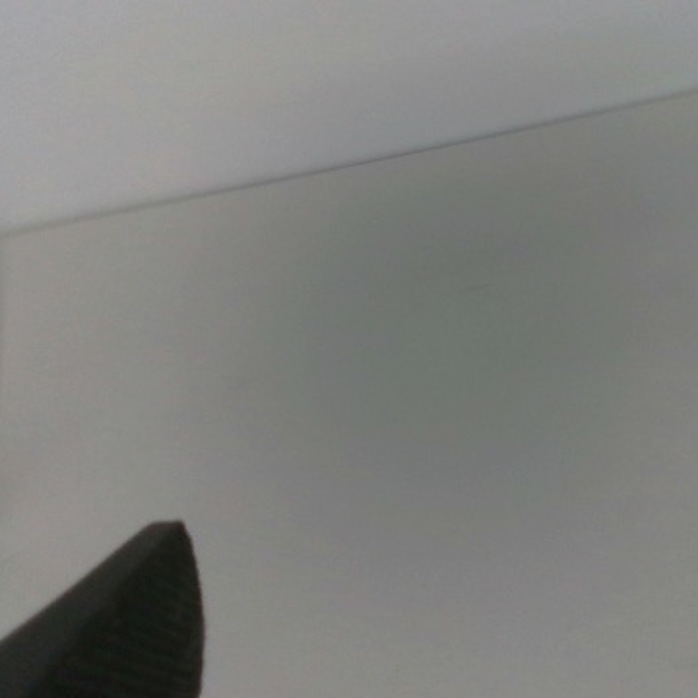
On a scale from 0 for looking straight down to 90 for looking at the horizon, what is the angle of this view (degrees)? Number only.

34

